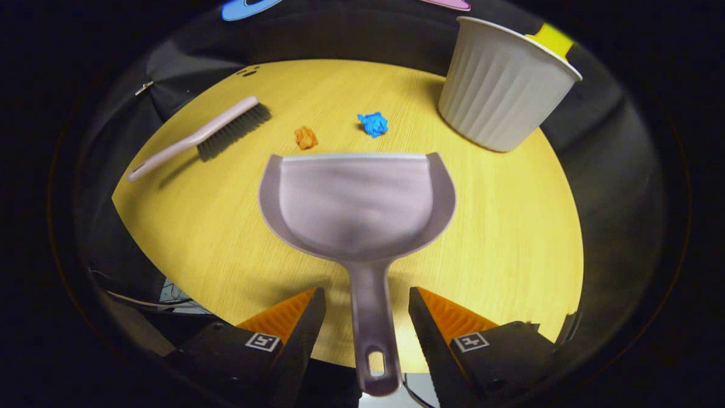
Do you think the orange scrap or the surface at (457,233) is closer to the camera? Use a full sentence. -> Looking at the orange scrap and the surface at (457,233), the camera sits closer to the surface at (457,233).
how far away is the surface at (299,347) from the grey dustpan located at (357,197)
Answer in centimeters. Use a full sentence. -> The estimated distance from the surface at (299,347) to the grey dustpan located at (357,197) is 17.3 cm.
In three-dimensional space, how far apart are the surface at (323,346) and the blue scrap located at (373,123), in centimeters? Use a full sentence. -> The distance from the surface at (323,346) to the blue scrap located at (373,123) is 32.5 cm.
